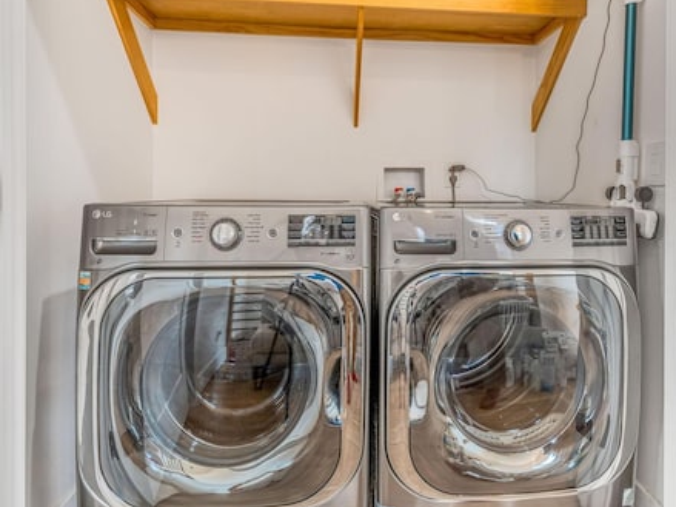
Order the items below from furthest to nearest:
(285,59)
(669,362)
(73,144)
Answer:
1. (285,59)
2. (73,144)
3. (669,362)

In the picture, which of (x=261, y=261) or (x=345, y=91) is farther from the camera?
(x=345, y=91)

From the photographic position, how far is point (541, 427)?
118 cm

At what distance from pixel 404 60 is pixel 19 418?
180 centimetres

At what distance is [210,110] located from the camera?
6.42 ft

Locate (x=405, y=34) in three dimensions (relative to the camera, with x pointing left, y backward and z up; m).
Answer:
(-0.30, -1.91, 0.94)

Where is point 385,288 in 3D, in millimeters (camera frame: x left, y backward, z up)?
(-120, -1106, -87)

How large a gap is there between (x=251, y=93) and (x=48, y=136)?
901 mm

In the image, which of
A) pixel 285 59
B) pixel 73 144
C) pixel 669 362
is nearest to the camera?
pixel 669 362

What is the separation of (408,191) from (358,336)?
101 cm

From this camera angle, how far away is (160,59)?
194 centimetres

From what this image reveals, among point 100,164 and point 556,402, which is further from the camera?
point 100,164

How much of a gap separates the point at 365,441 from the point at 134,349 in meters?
0.60

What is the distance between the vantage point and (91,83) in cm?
147

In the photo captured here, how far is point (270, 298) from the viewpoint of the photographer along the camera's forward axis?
1127mm

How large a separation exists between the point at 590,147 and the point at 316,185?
1.09 meters

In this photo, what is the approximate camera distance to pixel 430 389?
1126mm

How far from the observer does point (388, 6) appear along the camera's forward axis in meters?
1.55

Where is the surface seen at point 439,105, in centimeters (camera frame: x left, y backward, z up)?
(-46, -197, 66)

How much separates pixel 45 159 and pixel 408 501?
4.21ft

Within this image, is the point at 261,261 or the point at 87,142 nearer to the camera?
the point at 261,261

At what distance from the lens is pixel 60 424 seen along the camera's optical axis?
1300 mm

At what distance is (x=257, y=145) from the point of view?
1.97m
